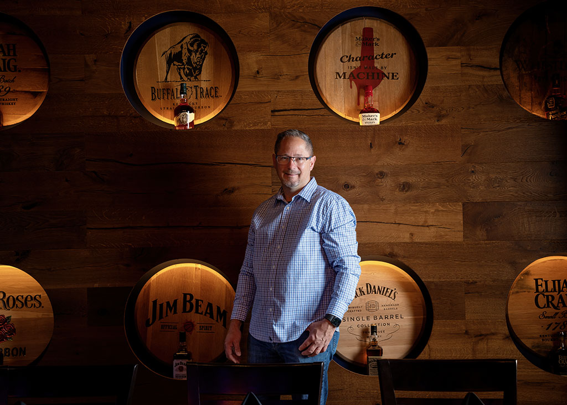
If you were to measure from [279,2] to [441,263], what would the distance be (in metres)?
1.76

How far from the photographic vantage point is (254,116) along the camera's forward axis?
236cm

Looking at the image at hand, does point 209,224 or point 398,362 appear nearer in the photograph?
point 398,362

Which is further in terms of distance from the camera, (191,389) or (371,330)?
(371,330)

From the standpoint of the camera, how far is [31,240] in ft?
7.84

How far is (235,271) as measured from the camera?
92.9 inches

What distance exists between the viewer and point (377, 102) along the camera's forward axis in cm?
240

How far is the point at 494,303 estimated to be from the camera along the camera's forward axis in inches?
90.4

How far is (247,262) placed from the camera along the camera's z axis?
199 centimetres

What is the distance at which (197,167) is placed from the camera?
2375mm

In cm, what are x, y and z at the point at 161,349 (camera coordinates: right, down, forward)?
(-70, 85, 237)

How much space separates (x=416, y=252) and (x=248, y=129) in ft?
3.91

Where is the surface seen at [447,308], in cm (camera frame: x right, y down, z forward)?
(93, 60, 231)

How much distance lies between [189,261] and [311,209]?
3.12 ft

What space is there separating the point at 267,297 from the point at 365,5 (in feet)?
5.66

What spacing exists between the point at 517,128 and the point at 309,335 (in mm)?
1687

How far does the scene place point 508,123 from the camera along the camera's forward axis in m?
2.32

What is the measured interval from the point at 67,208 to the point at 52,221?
0.12 meters

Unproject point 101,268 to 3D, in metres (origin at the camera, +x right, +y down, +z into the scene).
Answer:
(-1.06, 0.39, 2.38)

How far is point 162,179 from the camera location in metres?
2.37
